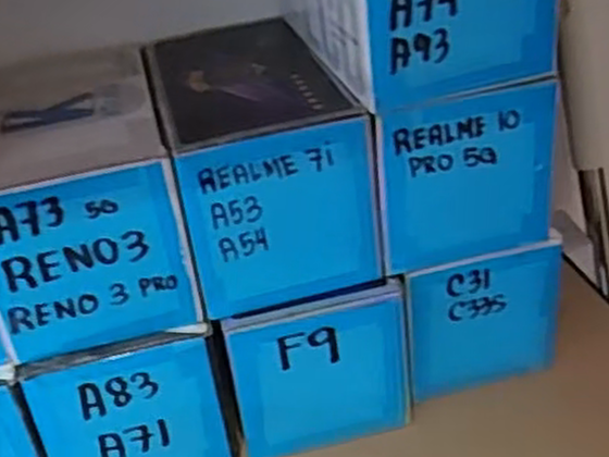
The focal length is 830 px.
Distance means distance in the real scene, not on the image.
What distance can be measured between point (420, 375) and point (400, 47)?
199 mm

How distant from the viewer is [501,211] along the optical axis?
44.0 centimetres

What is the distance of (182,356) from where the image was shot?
1.392ft

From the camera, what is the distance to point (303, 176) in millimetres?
402

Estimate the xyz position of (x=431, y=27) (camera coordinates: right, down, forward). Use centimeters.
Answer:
(5.8, -9.1, 37.8)

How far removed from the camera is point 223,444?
0.456 metres

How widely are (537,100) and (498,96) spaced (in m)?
0.021

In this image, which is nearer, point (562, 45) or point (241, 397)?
point (241, 397)

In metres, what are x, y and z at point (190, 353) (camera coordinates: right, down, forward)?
(-0.058, 0.063, 0.424)

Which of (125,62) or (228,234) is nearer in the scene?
(228,234)

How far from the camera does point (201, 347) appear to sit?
0.423 m

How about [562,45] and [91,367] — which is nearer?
[91,367]

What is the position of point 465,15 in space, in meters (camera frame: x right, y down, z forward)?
(0.074, -0.097, 0.379)

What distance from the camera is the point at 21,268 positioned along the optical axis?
1.279 feet

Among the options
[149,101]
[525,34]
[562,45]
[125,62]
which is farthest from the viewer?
[562,45]

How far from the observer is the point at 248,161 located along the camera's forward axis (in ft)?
1.286

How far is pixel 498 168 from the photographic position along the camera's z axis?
426 millimetres

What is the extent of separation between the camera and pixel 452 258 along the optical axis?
451 millimetres

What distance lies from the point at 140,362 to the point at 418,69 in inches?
7.82

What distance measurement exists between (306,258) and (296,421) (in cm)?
9.9

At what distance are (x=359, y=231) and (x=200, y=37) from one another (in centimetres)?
18.6

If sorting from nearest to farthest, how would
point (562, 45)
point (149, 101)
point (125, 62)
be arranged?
point (149, 101), point (125, 62), point (562, 45)

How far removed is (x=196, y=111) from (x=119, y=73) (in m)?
0.085
